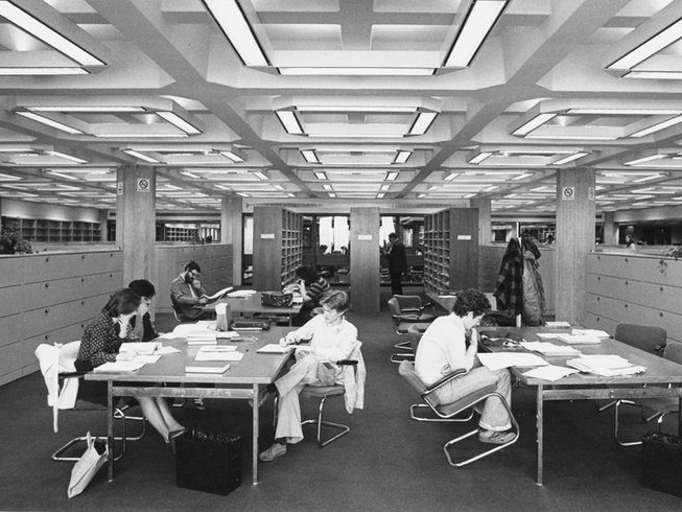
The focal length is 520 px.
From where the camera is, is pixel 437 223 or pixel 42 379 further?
pixel 437 223

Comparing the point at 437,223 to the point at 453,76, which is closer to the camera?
the point at 453,76

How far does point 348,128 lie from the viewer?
26.2 feet

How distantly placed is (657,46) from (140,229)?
29.8ft

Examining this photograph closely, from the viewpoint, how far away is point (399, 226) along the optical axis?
1962 centimetres

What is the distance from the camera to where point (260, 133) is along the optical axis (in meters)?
8.01

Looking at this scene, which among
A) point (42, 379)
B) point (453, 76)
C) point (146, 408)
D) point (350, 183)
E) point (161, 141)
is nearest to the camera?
point (146, 408)

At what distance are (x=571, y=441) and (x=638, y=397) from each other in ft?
3.49

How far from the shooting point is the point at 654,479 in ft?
11.8

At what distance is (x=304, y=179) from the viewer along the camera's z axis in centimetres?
1328

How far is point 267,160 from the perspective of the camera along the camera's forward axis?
10.5 metres

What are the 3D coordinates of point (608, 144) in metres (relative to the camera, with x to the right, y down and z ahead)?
(4.08, -1.70, 7.85)

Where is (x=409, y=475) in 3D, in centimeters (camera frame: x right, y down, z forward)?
(52, 166, 392)

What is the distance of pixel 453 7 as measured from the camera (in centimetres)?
421

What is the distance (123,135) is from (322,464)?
6001 millimetres

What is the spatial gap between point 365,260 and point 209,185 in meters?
5.37

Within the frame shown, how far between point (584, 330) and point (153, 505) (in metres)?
4.15

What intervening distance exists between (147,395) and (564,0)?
4210mm

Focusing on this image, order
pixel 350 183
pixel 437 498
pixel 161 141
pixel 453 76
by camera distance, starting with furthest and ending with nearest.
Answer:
pixel 350 183 → pixel 161 141 → pixel 453 76 → pixel 437 498

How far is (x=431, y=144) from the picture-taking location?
824 centimetres

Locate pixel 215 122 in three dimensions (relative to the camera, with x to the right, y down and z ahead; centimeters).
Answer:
(-194, -207, 819)

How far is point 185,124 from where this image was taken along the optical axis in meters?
7.06

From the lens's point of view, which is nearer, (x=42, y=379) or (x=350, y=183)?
(x=42, y=379)
